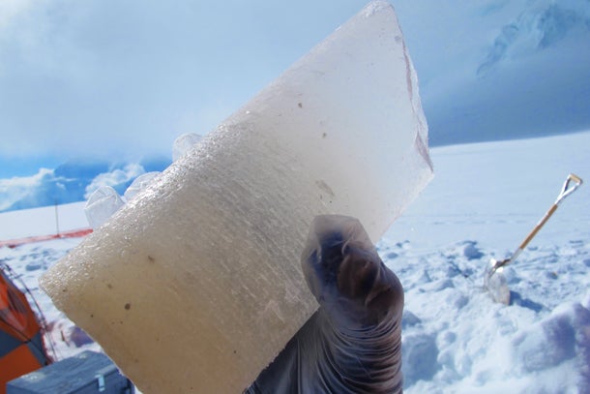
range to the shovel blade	2.836 meters
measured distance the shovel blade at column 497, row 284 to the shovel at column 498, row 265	0.207 meters
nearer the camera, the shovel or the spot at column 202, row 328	the spot at column 202, row 328
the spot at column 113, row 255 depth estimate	1.030 meters
